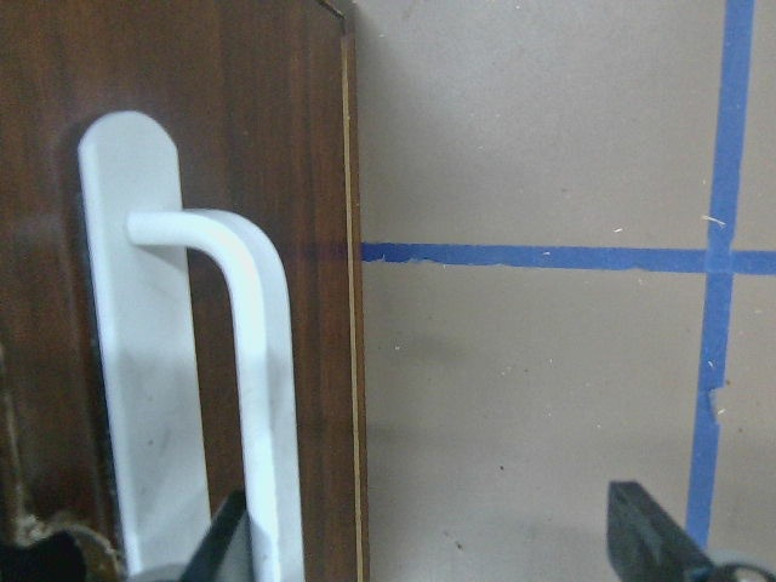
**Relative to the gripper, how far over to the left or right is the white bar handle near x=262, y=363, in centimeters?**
3.9 cm left

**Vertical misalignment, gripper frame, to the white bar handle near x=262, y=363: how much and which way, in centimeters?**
4.7 cm up

